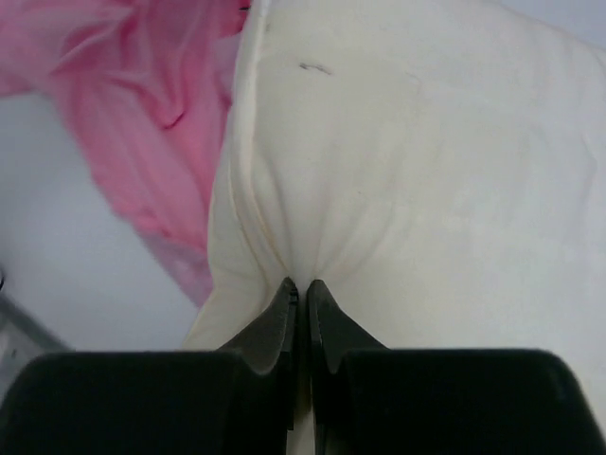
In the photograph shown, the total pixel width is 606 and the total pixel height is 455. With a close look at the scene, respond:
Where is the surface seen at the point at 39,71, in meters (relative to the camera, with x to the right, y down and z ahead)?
(-0.348, -0.205, 0.478)

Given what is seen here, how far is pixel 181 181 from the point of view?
40.1 centimetres

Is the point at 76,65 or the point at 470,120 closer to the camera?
the point at 470,120

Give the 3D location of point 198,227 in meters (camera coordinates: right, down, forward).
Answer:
(-0.114, -0.003, 0.389)

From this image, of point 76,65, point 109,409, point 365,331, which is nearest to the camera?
point 109,409

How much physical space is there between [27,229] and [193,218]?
0.720 feet

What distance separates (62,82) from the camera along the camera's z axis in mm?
461

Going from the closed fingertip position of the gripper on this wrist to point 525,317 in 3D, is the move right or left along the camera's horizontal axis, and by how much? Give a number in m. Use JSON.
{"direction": "right", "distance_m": 0.177}

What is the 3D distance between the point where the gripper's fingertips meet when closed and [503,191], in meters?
0.240

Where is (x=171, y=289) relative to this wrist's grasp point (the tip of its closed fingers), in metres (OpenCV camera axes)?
(-0.140, 0.039, 0.239)

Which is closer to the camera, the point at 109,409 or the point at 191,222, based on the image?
the point at 109,409

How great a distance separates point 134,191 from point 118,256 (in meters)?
0.074

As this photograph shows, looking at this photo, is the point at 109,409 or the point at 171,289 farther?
the point at 171,289

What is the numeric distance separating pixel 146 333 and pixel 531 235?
0.377 m

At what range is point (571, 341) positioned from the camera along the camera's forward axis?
0.295m

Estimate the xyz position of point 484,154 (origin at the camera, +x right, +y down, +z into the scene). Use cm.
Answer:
(15.0, -6.4, 31.4)

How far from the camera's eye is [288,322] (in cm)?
9.8

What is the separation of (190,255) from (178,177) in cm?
8.6

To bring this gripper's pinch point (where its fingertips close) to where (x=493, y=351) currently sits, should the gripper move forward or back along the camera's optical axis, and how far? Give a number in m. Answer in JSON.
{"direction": "back", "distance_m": 0.114}

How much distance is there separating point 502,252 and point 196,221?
11.46 inches

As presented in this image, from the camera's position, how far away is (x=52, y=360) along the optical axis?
0.113 feet

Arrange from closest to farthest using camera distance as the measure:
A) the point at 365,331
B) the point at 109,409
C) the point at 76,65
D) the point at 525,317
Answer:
1. the point at 109,409
2. the point at 365,331
3. the point at 525,317
4. the point at 76,65

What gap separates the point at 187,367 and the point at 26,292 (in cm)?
50.5

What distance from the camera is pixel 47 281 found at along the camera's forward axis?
1.384ft

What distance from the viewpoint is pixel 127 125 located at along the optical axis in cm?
42.6

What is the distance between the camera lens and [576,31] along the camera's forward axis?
0.360 metres

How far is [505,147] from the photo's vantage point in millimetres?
320
